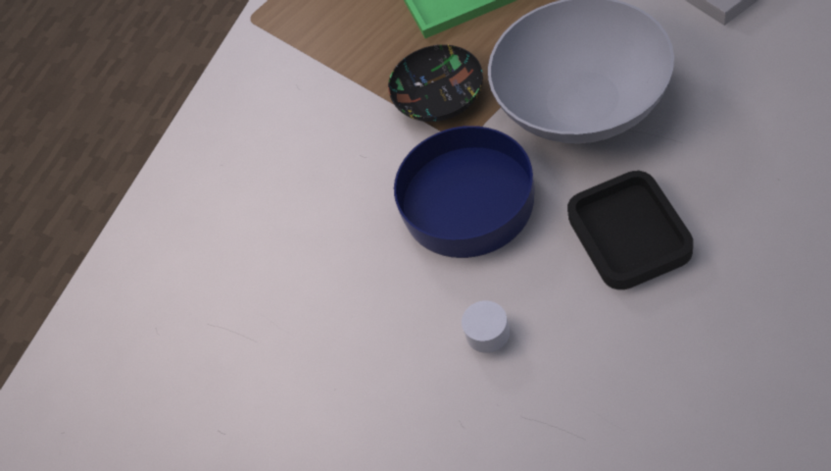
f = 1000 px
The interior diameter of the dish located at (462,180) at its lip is 13.5 cm.
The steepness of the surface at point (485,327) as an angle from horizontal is 0°.
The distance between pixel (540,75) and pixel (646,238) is 23.6 cm.
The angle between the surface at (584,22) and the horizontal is 59°.
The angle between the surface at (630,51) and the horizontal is 44°.
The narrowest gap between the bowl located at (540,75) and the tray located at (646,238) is 3.8 cm.
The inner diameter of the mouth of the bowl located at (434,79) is 10.2 cm.
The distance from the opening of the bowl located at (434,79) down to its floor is 2.5 cm.
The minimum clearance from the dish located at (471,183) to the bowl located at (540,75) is 1.4 cm.
